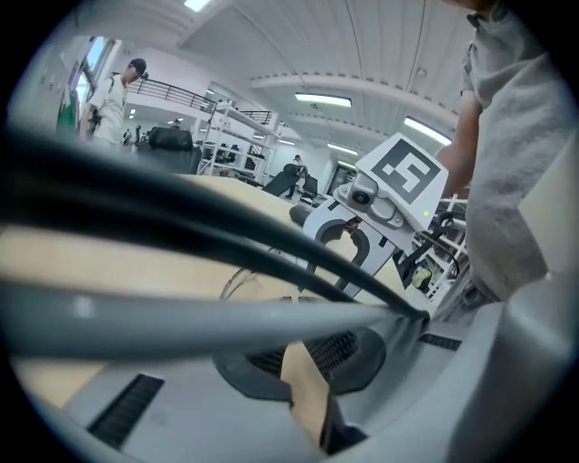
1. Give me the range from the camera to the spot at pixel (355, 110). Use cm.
Depth: 243.8 centimetres.
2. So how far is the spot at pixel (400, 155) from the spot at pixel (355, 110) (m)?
About 3.875 metres apart.
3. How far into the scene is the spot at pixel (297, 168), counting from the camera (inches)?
Estimated at 62.8 inches.
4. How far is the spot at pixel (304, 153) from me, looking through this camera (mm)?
Around 5059 millimetres.
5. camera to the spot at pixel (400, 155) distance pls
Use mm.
Around 116 millimetres.
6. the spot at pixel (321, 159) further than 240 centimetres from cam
yes
